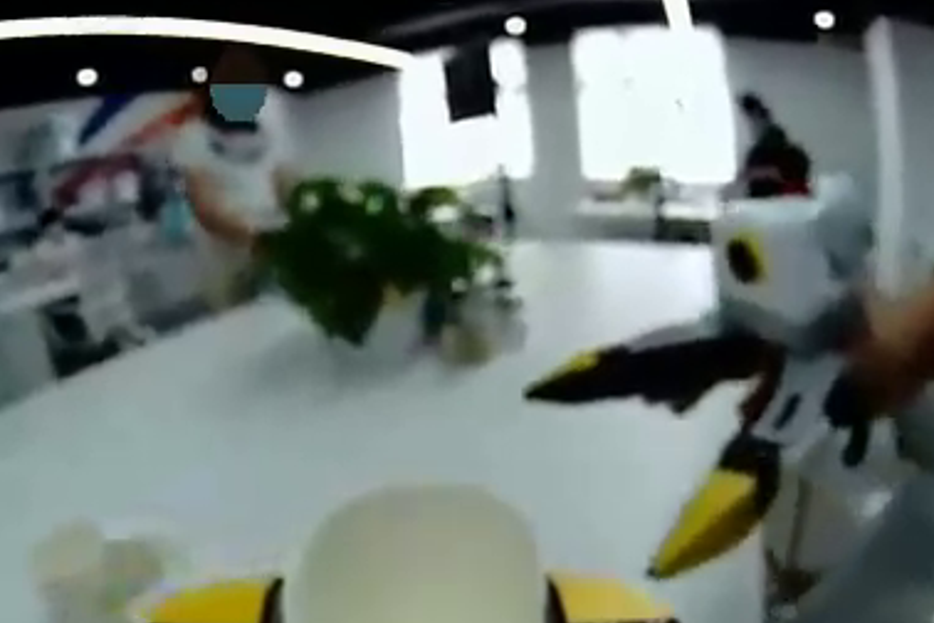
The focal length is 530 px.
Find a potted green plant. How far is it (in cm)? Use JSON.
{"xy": [361, 248], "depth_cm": 73.4}
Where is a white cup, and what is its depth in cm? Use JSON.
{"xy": [379, 614], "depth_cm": 10.7}
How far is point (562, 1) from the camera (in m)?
3.750
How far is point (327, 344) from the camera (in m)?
1.001
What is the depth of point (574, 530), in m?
0.430
